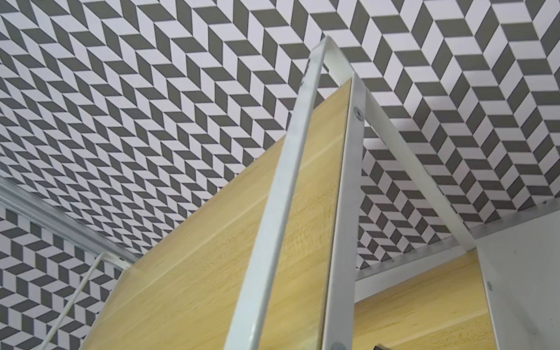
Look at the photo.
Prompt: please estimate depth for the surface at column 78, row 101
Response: 0.577 metres

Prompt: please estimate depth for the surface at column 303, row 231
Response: 0.149 metres

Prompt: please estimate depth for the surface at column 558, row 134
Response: 0.385 metres

